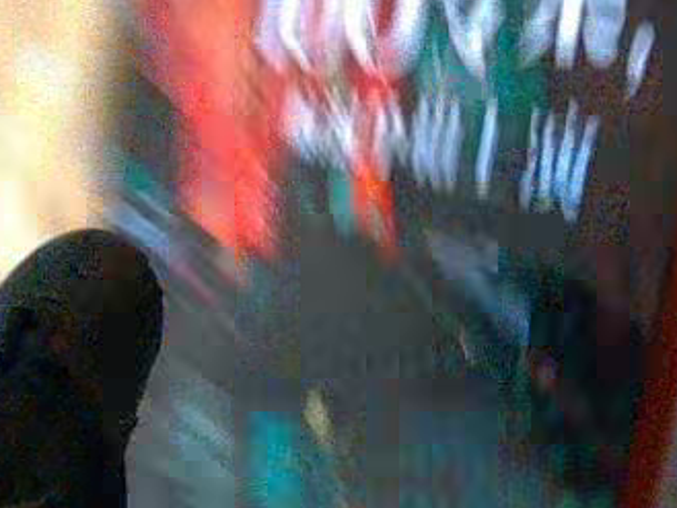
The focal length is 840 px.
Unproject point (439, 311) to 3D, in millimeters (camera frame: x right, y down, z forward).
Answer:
(12, 7, 105)

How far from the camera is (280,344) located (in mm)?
135

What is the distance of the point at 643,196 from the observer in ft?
0.27

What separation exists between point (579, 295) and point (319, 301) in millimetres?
48

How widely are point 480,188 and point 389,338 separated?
2.6 cm

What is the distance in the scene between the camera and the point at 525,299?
0.09m

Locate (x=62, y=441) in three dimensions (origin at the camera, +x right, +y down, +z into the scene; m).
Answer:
(-0.023, 0.016, 0.072)

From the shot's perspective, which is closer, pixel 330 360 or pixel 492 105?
pixel 492 105

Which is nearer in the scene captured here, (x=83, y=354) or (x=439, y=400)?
(x=83, y=354)

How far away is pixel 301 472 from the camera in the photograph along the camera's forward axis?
132mm

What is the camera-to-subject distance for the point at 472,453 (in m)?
0.10

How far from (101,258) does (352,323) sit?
0.129 feet

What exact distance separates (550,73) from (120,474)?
2.39 inches

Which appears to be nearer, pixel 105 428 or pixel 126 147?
pixel 105 428

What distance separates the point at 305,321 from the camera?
0.425 ft

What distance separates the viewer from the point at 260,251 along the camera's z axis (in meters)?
0.14

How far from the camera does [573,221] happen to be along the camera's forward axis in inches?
3.45
